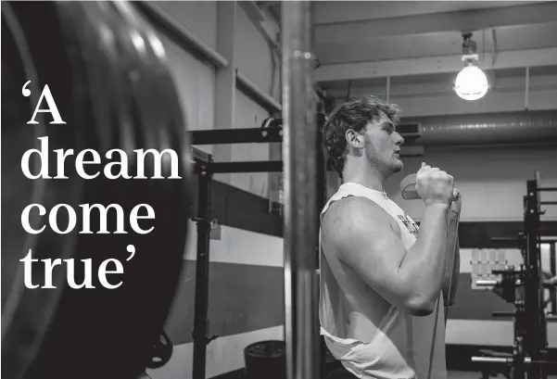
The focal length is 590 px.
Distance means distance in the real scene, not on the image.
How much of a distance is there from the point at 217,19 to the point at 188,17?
1.92 feet

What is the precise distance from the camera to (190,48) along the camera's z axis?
4.37 meters

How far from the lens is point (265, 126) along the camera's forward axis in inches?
133

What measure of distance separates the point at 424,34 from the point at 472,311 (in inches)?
134

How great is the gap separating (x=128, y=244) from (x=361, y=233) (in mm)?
845

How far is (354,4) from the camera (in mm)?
5355

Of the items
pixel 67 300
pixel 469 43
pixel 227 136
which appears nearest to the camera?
pixel 67 300

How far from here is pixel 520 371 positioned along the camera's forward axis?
3.46 metres

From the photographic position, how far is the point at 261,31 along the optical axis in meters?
5.91

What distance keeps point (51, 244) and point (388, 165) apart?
1.17 meters

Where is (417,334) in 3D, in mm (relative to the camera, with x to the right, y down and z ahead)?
(334, 347, 1419)

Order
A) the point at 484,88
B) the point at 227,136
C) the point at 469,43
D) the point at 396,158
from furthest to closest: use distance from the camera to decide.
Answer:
the point at 469,43 → the point at 484,88 → the point at 227,136 → the point at 396,158

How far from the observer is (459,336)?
702 cm

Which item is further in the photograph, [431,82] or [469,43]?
[431,82]

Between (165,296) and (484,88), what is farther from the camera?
(484,88)

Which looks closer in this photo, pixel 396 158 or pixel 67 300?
pixel 67 300

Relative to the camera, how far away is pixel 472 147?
23.0ft

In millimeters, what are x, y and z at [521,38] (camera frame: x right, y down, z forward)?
(2370, -1474, 5766)

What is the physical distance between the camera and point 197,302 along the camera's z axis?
314 cm

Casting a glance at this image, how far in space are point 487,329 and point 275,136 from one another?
502 cm

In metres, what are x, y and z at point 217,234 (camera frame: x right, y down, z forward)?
(-0.47, 0.35, 4.52)

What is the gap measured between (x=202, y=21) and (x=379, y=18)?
1.71 meters

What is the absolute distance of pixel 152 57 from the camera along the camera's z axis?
0.65m
